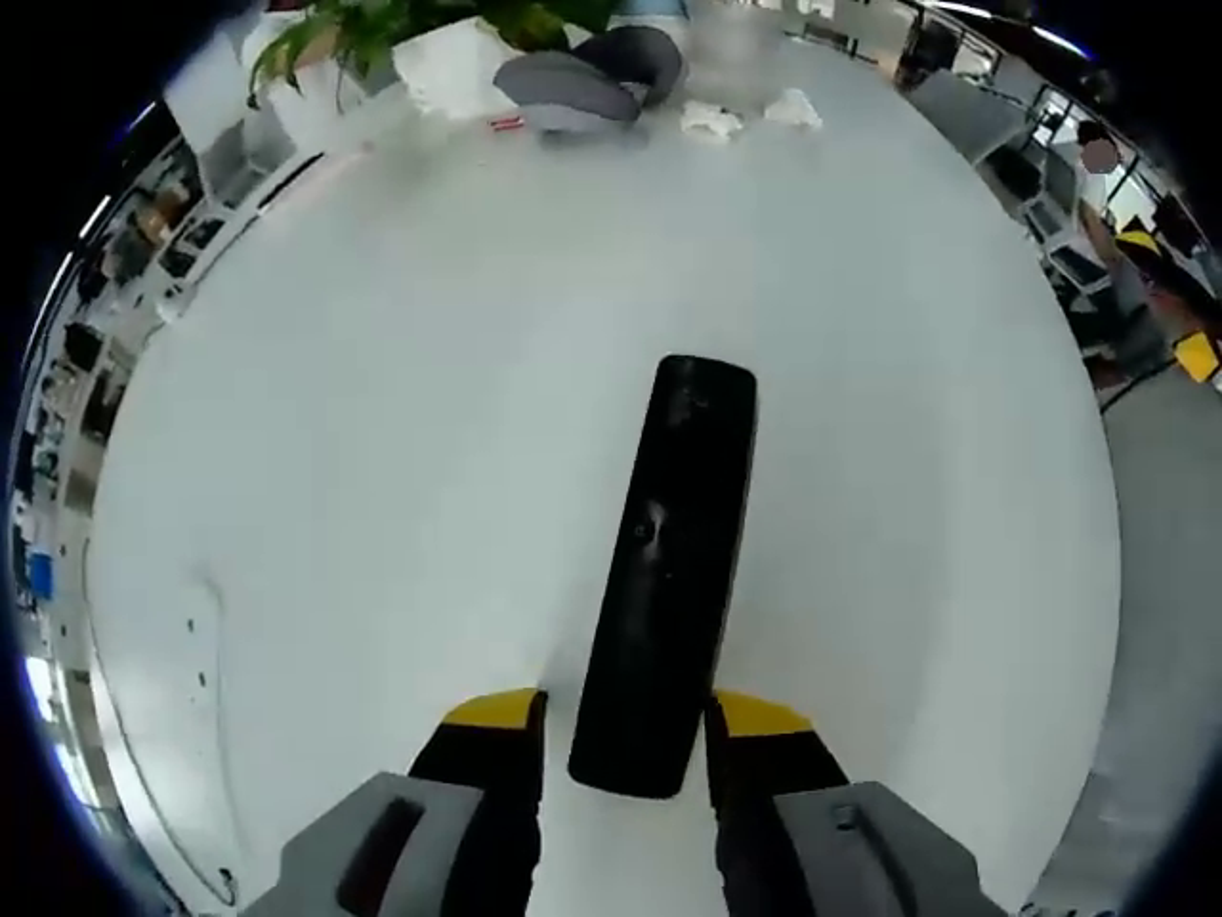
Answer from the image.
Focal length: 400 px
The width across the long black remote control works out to 38 millimeters.
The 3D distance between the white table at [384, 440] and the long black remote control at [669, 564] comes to 130 millimeters.
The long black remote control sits 124 millimeters from the camera.
